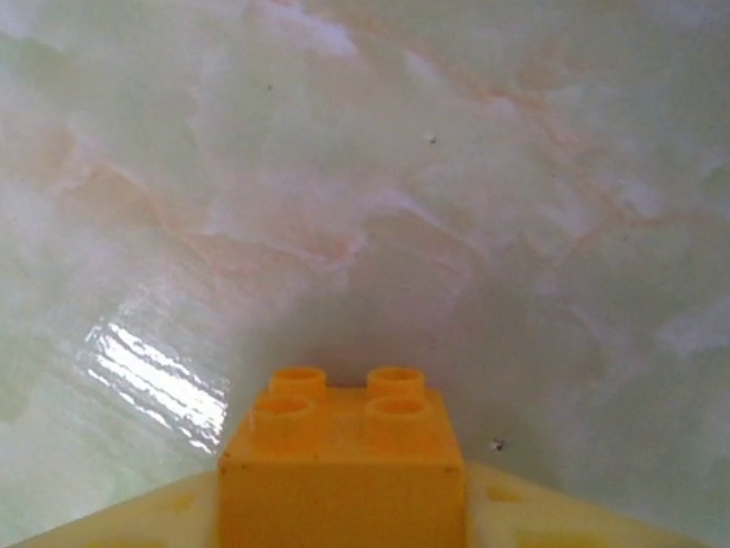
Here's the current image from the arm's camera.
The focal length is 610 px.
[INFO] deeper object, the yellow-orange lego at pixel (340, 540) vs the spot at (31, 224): The spot at (31, 224)
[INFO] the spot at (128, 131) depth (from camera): 107 mm
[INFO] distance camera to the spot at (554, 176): 103 mm
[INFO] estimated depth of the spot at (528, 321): 106 mm
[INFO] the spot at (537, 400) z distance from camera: 107 mm
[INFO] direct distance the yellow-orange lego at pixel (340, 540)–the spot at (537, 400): 45 mm
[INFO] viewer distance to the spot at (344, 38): 102 mm
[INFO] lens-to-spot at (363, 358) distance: 108 mm
